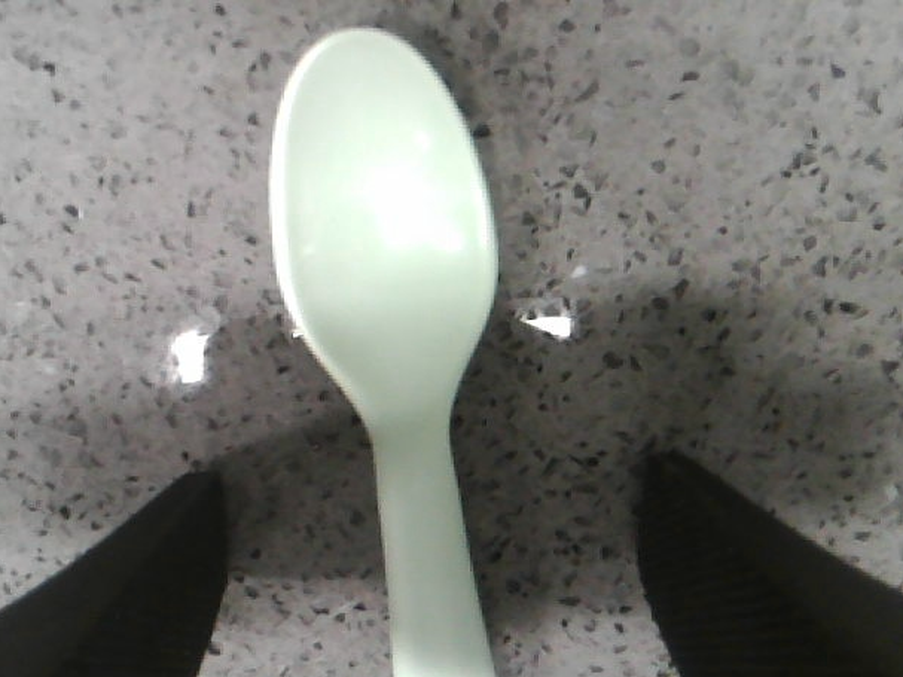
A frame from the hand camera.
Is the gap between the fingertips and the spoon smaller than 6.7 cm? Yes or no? yes
